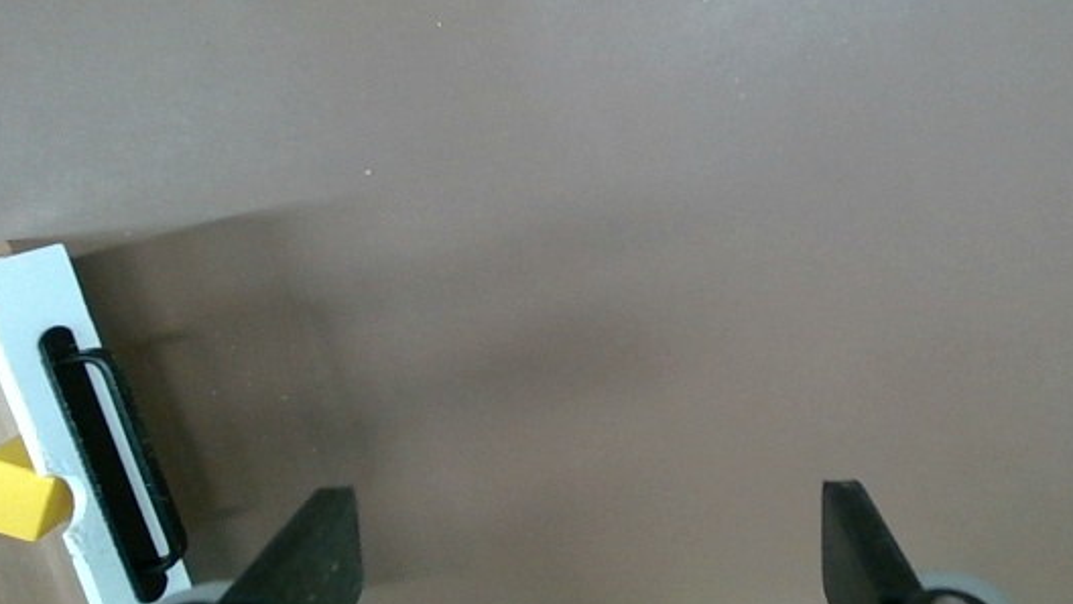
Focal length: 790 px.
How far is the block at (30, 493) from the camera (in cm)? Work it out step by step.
Physical span ≈ 5.6 cm
Endpoints: (30, 458), (30, 541)
Apparent span = 541 - 458 = 83 px
Depth = focal length * physical span / apparent span = 790 * 5.6 / 83 = 53.3 cm
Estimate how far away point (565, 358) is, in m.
0.671
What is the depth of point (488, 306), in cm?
66.6
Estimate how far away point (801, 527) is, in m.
0.688
